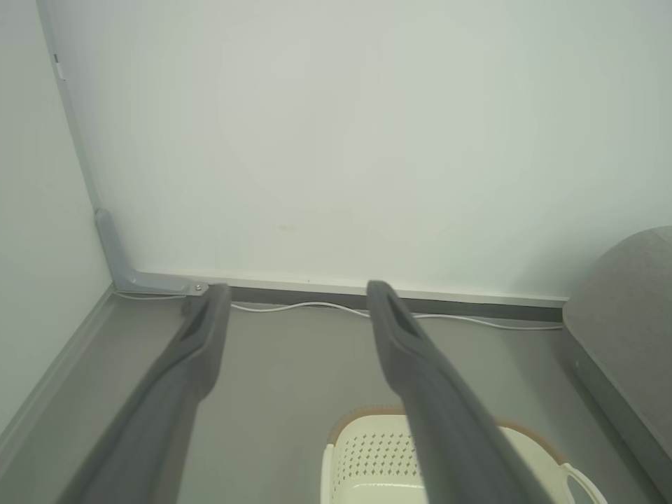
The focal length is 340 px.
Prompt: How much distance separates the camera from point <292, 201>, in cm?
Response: Around 68.1 cm.

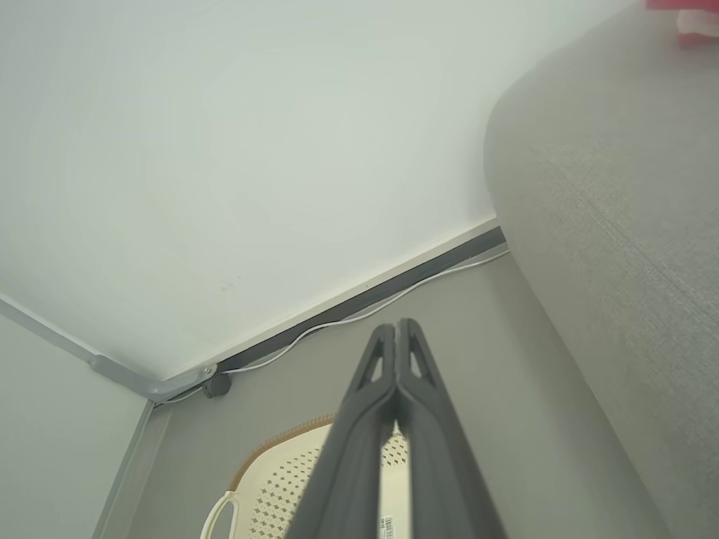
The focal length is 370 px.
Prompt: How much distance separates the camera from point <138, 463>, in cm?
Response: Around 86.1 cm.

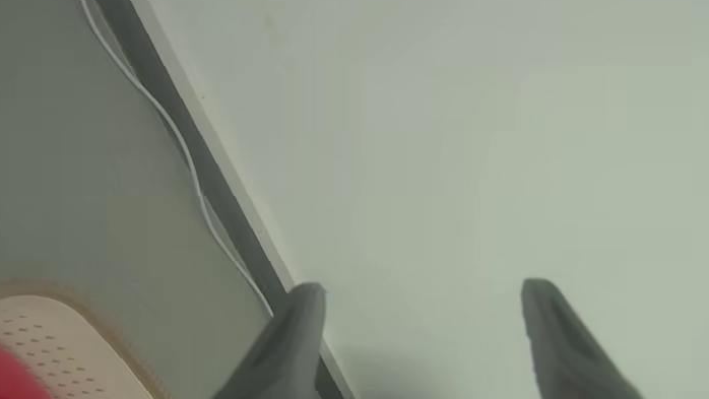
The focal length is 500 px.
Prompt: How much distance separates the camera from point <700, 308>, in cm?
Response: Around 63.0 cm.

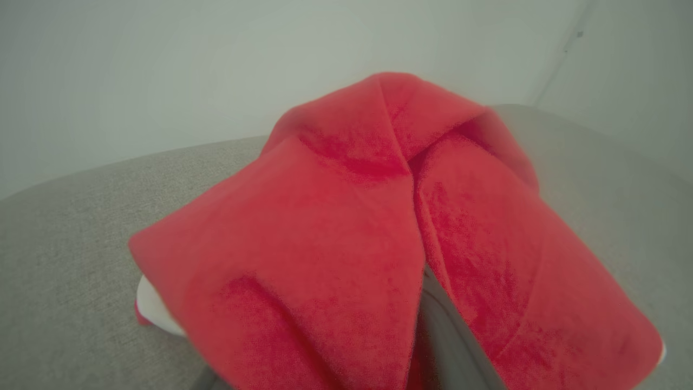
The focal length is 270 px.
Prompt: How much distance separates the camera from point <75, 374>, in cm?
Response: Around 9.7 cm.

